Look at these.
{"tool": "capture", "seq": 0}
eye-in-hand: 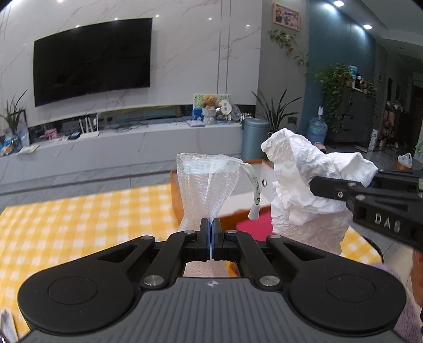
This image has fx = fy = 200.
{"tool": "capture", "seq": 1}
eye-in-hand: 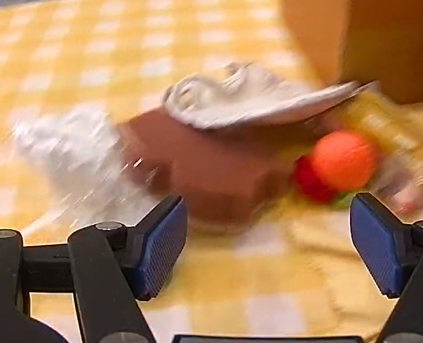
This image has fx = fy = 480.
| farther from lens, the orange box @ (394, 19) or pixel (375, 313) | the orange box @ (394, 19) |
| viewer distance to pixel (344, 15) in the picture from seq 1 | 0.337m |
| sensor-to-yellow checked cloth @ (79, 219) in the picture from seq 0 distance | 0.462m |
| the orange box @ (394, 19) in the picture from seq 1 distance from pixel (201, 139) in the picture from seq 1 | 0.174m |
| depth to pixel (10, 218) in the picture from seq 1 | 0.325m |
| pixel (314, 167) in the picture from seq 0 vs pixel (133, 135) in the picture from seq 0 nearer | pixel (314, 167) in the picture from seq 0 |
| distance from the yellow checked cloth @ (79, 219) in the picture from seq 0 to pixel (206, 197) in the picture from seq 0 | 0.510m |
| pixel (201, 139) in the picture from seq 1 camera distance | 0.325m |
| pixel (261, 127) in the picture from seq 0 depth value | 1.704m |
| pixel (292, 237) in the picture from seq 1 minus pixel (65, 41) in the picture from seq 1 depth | -0.221m |
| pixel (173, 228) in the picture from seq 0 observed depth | 0.473m |
